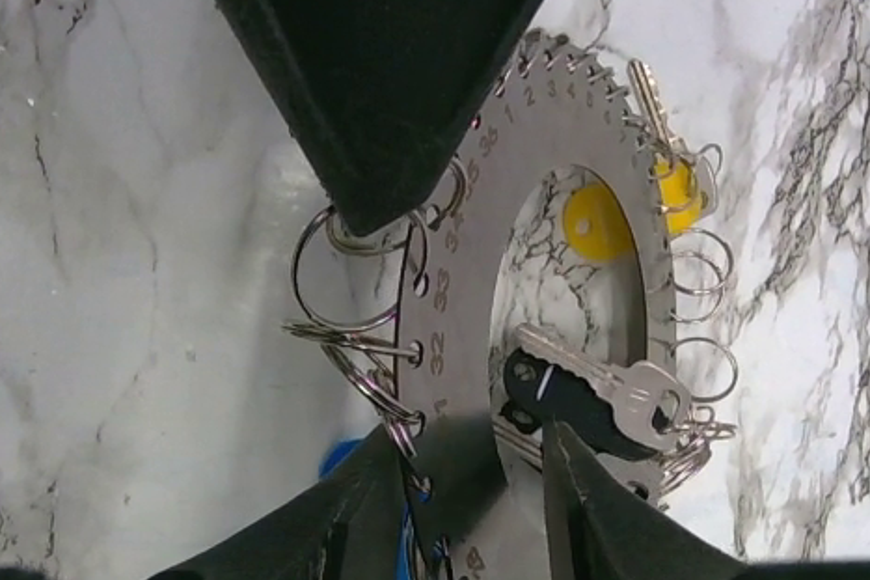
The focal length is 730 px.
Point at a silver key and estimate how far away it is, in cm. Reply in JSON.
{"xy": [639, 392], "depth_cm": 19.9}
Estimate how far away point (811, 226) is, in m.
0.259
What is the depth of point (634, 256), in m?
0.216
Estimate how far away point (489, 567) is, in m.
0.154
